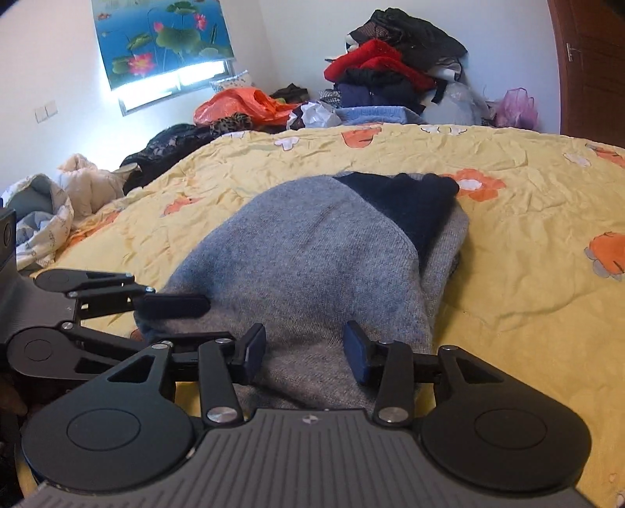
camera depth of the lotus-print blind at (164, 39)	161cm
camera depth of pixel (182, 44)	175cm
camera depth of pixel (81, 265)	37cm
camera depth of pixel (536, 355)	12cm
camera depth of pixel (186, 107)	199cm
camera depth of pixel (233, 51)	213cm
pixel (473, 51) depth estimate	145cm
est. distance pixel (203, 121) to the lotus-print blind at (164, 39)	151cm
